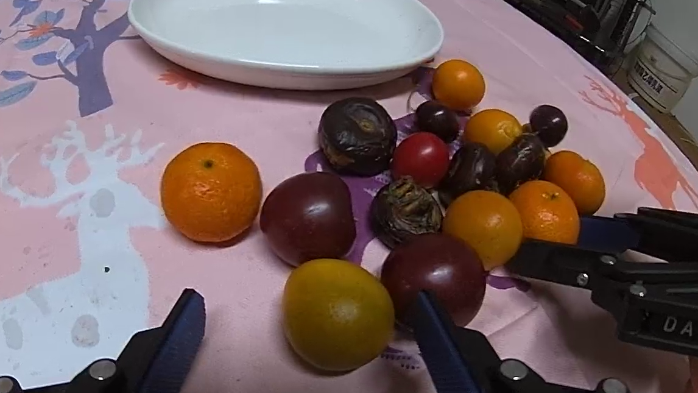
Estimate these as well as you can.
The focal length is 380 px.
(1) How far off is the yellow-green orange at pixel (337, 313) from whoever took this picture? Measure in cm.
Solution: 11.5
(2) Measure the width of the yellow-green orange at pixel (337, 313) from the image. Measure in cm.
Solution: 3.8
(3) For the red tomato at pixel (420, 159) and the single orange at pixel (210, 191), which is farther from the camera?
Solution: red tomato
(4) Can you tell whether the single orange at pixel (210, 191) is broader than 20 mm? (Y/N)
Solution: Y
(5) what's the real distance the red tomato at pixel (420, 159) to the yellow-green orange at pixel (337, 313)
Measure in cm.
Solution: 9.8
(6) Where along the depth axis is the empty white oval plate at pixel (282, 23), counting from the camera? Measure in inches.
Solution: 11.8
